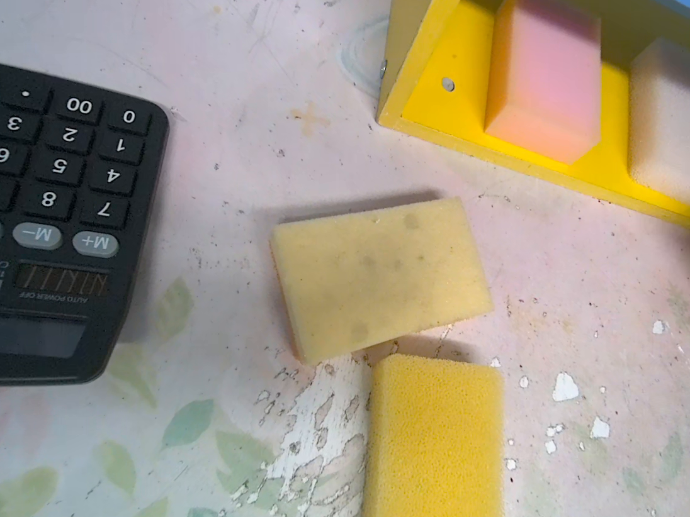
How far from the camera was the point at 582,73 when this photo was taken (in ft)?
0.924

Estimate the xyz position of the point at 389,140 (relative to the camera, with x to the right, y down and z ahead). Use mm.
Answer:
(31, -70, 284)

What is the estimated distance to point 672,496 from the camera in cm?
25.1

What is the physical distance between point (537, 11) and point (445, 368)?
235mm

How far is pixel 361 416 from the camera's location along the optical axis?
228 mm

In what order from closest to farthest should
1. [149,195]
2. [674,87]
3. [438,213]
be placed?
[149,195] < [438,213] < [674,87]

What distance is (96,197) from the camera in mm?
213

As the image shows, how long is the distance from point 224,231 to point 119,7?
0.442ft

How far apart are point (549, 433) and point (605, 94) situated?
0.826 feet

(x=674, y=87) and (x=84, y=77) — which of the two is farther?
(x=674, y=87)

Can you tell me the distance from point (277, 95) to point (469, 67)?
134 mm

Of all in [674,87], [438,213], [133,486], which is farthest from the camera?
[674,87]

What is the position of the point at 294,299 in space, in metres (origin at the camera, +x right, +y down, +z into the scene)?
(-0.024, 0.021, 0.219)

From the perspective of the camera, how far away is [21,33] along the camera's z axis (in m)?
0.254

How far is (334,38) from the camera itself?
0.977 feet

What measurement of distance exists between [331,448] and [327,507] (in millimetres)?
27

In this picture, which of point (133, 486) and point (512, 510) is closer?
point (133, 486)

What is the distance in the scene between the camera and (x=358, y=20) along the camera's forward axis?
1.006 ft

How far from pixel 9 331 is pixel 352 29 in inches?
9.85

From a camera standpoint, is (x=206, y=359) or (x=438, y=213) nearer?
(x=206, y=359)

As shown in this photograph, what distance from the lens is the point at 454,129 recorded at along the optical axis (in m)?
0.282

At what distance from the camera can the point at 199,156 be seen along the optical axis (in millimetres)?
254

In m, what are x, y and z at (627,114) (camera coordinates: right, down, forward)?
(0.228, -0.107, 0.328)
